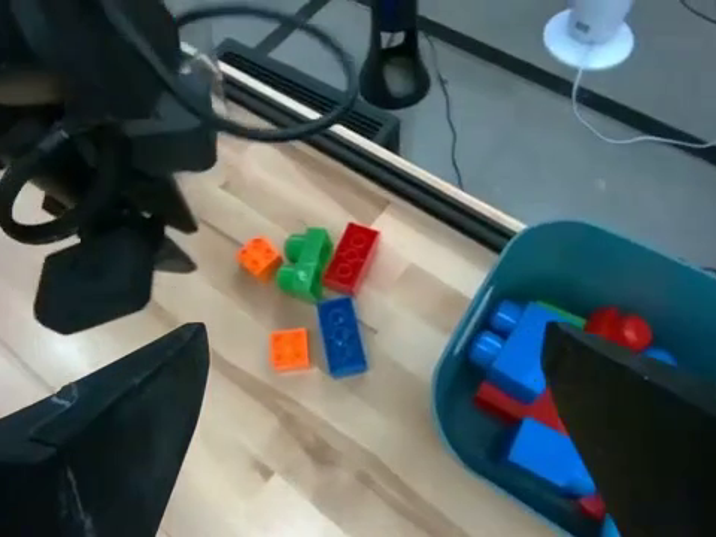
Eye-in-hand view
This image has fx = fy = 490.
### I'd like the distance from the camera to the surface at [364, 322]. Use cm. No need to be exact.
The range from the camera to the surface at [364, 322] is 44 centimetres.

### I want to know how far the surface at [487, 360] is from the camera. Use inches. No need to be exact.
Looking through the camera, the surface at [487, 360] is about 14 inches away.

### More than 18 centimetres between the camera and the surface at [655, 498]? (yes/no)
No

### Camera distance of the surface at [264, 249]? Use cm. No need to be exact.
The range from the camera to the surface at [264, 249] is 45 centimetres.

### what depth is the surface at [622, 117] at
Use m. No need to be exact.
Looking through the camera, the surface at [622, 117] is about 1.56 metres away.

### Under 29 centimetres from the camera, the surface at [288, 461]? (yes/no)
No

